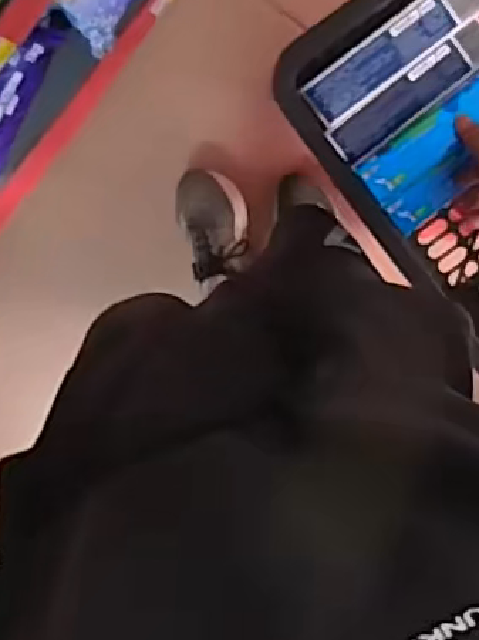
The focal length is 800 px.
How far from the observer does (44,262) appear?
4.311 ft

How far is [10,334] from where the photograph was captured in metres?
1.295

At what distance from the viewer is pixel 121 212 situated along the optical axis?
134.6cm

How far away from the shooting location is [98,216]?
1332mm

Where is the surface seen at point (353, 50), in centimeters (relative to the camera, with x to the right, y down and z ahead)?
(10.2, -24.3, 69.2)

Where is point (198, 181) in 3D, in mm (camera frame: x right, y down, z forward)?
(-63, -223, 1273)

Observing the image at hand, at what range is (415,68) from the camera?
0.729 m

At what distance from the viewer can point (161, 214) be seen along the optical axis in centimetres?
137.3

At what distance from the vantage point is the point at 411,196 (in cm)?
71.5

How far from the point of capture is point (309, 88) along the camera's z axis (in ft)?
2.306

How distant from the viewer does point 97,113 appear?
1268 mm
